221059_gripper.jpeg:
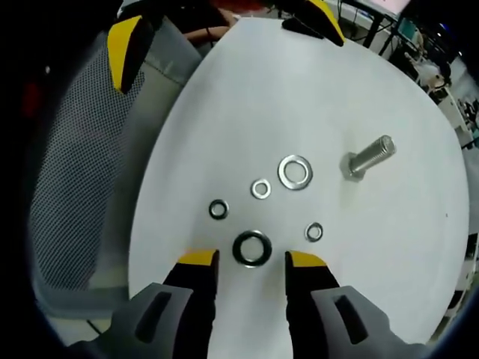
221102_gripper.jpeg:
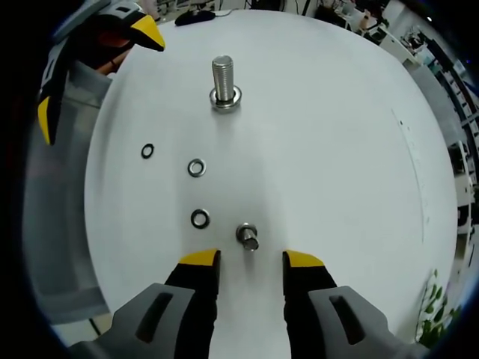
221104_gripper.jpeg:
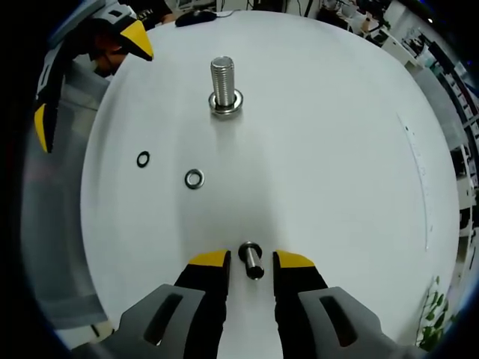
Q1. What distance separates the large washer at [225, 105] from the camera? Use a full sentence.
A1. Seen from the camera, the large washer at [225, 105] lies at a depth of 144 mm.

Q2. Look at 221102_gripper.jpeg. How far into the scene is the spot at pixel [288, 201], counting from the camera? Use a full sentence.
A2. The spot at pixel [288, 201] appears at a camera distance of 151 mm.

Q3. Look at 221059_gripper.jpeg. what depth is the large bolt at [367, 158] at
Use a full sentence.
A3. From where the picture was taken, the large bolt at [367, 158] is about 112 mm away.

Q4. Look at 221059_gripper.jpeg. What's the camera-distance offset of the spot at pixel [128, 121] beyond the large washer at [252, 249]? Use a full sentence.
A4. The distance from the camera to the spot at pixel [128, 121] exceeds that to the large washer at [252, 249] by 27 mm.

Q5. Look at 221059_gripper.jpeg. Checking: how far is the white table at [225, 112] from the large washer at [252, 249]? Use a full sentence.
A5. The distance separating the white table at [225, 112] and the large washer at [252, 249] is roughly 151 mm.

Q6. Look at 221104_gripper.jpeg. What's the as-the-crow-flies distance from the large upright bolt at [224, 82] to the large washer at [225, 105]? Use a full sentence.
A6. The distance separating the large upright bolt at [224, 82] and the large washer at [225, 105] is roughly 31 mm.

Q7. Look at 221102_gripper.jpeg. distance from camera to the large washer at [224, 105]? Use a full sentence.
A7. The large washer at [224, 105] sits 155 mm from the camera.

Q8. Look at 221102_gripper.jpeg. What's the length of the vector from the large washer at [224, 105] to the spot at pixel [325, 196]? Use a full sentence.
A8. The distance separating the large washer at [224, 105] and the spot at pixel [325, 196] is roughly 144 mm.

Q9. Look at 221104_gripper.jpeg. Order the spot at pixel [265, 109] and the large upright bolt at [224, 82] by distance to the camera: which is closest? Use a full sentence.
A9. Between the spot at pixel [265, 109] and the large upright bolt at [224, 82], the lens is nearest to the large upright bolt at [224, 82].

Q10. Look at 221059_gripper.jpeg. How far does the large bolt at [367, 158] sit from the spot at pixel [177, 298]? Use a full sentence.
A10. The 3D distance between the spot at pixel [177, 298] and the large bolt at [367, 158] comes to 169 mm.

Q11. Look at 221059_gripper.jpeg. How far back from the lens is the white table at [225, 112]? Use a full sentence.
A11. Measured from the camera, the white table at [225, 112] is 173 mm away.

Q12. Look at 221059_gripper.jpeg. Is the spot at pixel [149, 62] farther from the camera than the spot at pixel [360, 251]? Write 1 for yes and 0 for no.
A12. 1

